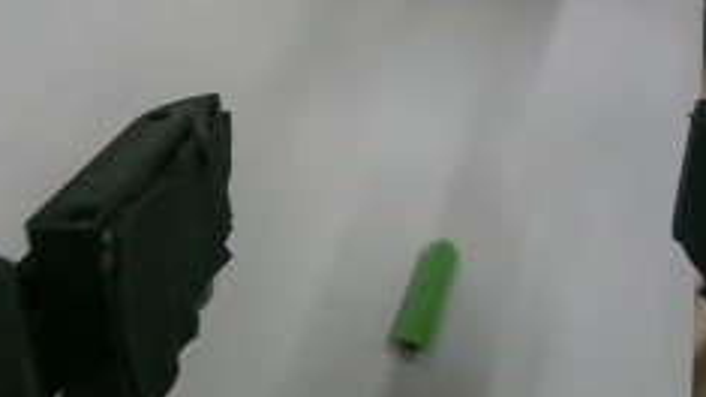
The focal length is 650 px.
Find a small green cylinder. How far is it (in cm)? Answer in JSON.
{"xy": [428, 296], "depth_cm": 14.3}
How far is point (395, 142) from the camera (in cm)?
16.8
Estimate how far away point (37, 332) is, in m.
0.06
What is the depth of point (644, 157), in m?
0.18
